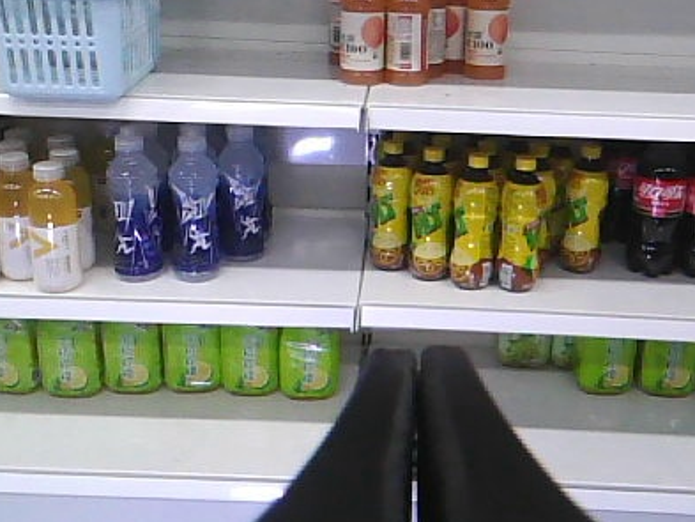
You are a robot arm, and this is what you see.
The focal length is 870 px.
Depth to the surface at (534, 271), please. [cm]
about 113.2 cm
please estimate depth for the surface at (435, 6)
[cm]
about 107.7 cm
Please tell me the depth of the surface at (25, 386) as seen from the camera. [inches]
about 60.1 in
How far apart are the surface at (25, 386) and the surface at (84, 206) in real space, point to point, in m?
about 0.384 m
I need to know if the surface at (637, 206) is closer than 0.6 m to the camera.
no
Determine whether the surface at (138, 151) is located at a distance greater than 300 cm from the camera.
no
